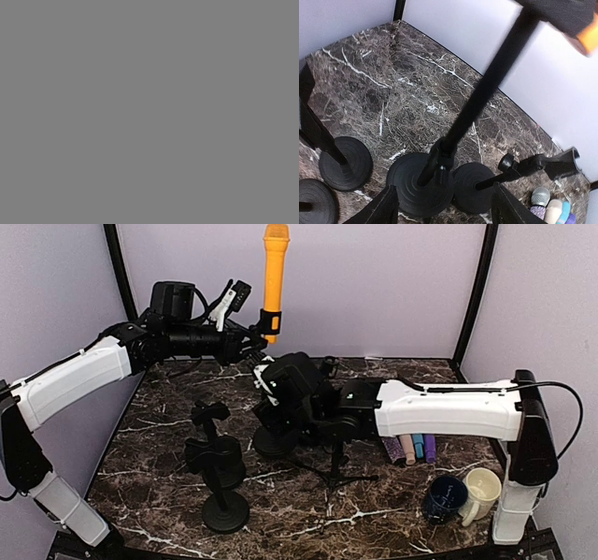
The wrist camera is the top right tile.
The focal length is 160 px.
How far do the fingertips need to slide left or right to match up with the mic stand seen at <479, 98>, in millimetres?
right: 19 mm
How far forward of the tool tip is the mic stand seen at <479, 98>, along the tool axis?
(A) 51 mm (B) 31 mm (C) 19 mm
(C) 19 mm
